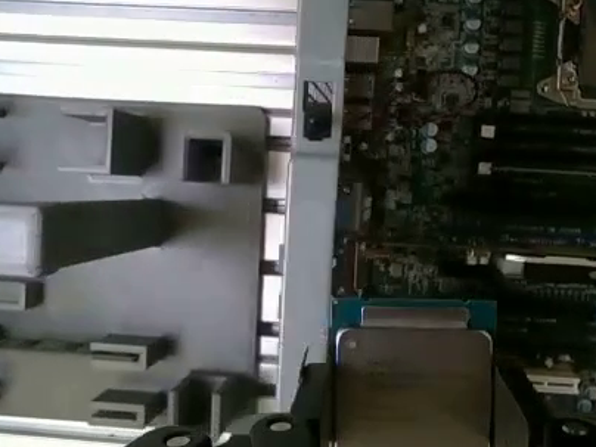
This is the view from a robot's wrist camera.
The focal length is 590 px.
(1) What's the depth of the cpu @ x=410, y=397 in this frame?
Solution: 157 millimeters.
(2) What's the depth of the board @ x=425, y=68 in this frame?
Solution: 330 millimeters.
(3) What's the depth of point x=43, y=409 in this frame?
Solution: 404 millimeters.
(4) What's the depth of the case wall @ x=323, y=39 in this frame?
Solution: 192 millimeters.
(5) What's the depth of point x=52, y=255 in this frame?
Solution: 255 millimeters.
